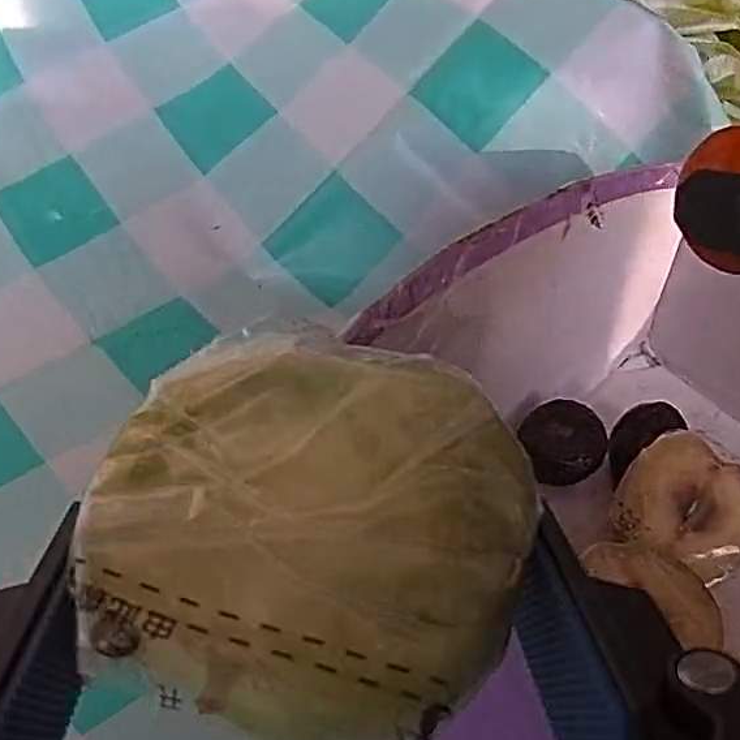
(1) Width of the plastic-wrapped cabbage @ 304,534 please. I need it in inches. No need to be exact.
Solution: 2
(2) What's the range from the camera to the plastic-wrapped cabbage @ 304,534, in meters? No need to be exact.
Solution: 0.09
